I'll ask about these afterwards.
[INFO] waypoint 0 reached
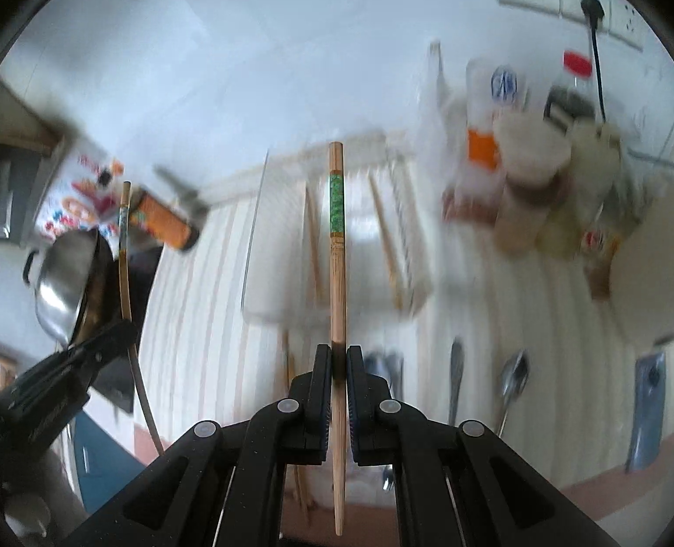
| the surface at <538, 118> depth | 16 centimetres |
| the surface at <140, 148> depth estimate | 36 centimetres |
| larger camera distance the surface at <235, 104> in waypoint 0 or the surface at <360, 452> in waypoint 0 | the surface at <235, 104> in waypoint 0 |
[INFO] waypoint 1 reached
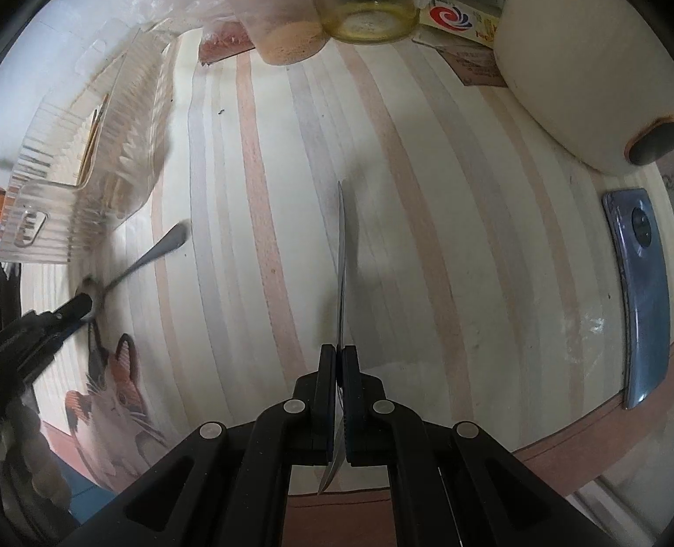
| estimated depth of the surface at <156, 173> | 17 centimetres |
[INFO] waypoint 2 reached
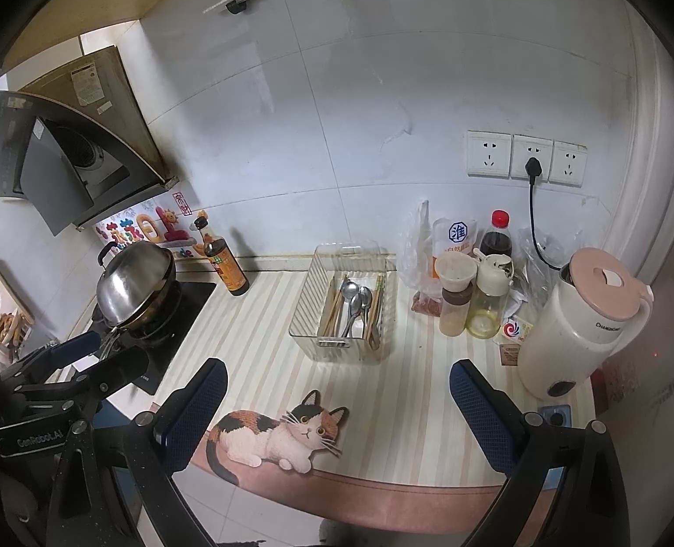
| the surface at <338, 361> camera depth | 51 centimetres |
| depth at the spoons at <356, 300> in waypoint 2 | 61 centimetres |
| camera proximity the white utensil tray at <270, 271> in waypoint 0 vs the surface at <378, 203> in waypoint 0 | the white utensil tray at <270, 271> in waypoint 0 |
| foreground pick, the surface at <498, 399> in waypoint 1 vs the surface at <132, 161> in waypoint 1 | the surface at <498, 399> in waypoint 1 |
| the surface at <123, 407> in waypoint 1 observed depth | 16 centimetres |
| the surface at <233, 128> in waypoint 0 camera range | 35 centimetres |
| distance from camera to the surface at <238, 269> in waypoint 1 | 15 centimetres |
